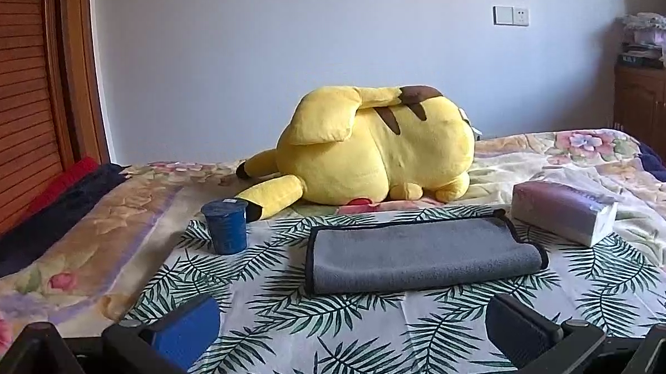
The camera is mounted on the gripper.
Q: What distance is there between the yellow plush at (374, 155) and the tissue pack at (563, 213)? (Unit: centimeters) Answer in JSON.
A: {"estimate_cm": 35.1}
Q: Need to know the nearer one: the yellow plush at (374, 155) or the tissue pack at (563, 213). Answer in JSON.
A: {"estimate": "tissue pack"}
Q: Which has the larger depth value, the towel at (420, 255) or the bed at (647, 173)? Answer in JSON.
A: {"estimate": "bed"}
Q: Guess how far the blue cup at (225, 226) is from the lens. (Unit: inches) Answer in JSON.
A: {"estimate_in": 21.4}
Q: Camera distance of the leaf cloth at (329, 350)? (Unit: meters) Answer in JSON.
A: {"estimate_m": 0.370}
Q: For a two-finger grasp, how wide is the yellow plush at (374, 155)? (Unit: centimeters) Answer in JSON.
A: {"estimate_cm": 21.1}
